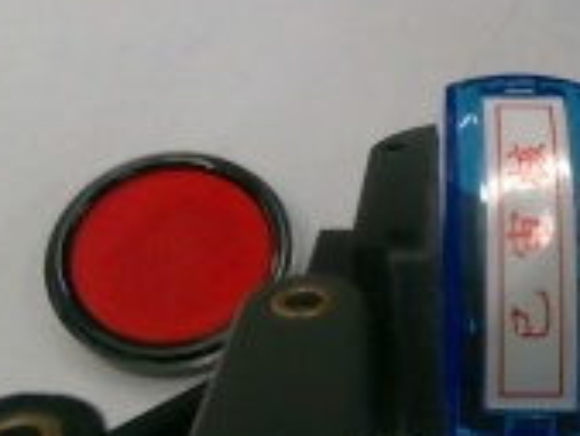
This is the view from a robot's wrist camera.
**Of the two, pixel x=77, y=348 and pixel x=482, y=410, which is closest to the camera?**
Out of pixel x=77, y=348 and pixel x=482, y=410, closest to the camera is pixel x=482, y=410.

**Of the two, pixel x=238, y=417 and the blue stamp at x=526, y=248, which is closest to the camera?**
Out of pixel x=238, y=417 and the blue stamp at x=526, y=248, closest to the camera is pixel x=238, y=417.

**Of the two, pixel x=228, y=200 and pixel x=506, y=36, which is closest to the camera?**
Out of pixel x=228, y=200 and pixel x=506, y=36, closest to the camera is pixel x=228, y=200.

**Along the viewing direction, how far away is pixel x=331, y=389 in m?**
Along the camera's viewing axis, pixel x=331, y=389 is 0.066 meters out.

